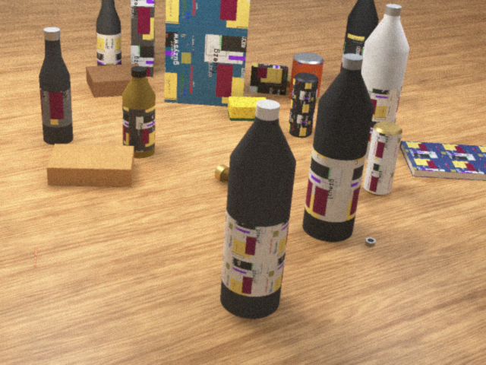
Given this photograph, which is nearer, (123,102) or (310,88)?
(123,102)

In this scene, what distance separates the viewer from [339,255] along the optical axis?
116.3 centimetres

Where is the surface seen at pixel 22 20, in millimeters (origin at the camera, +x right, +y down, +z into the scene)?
(-667, -488, 2140)

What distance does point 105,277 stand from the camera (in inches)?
42.04

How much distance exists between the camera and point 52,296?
102.0 centimetres

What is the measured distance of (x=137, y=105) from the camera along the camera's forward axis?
1356 mm

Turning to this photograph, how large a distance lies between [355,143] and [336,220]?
0.141m

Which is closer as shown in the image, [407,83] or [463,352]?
[463,352]

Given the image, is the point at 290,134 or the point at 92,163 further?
the point at 290,134

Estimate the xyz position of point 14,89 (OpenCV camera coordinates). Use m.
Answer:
(-0.540, -0.220, 1.675)

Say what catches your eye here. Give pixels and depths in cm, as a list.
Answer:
- sponge (242, 108): 159.1 cm
- bottle (55, 92): 138.2 cm

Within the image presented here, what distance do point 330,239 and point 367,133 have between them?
196mm

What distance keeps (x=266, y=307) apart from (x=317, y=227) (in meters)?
0.231

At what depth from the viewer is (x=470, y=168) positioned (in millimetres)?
1442

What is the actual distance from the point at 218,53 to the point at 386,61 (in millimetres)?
412

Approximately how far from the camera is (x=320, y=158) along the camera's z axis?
3.725ft

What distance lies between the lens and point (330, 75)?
1910 millimetres

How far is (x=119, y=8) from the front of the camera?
7.636 feet
